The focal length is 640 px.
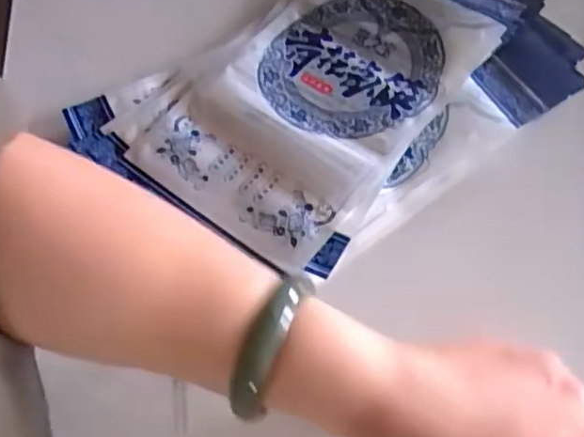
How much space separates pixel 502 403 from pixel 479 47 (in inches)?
10.01

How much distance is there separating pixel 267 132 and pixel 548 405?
0.241 meters

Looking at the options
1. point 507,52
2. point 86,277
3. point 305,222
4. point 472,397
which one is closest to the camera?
point 472,397

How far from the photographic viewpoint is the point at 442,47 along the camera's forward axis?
1.396 ft

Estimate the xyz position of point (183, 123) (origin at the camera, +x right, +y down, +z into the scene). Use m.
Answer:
(-0.070, -0.062, 0.433)

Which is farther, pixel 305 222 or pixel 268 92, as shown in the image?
pixel 268 92

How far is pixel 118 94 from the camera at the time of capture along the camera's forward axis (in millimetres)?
460

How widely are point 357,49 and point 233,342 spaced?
0.830 feet

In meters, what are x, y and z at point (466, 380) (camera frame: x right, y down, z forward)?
(0.075, 0.069, 0.264)

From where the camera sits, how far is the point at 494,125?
404 millimetres

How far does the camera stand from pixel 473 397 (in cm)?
25.7

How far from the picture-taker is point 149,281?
289 mm

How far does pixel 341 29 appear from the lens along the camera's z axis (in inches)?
18.01

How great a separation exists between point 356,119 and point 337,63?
0.178 feet

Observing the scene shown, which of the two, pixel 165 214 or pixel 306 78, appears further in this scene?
pixel 306 78

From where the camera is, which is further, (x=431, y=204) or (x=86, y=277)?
(x=431, y=204)

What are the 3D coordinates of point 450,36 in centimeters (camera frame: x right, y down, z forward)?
(10.9, -12.5, 42.8)

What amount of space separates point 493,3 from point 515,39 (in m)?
0.029

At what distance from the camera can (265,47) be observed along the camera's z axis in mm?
457

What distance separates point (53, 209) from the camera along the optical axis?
0.967ft

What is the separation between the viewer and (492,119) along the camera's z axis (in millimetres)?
405

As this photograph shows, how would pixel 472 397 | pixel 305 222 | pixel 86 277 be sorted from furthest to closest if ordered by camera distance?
pixel 305 222 → pixel 86 277 → pixel 472 397

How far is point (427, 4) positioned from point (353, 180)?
0.152 meters
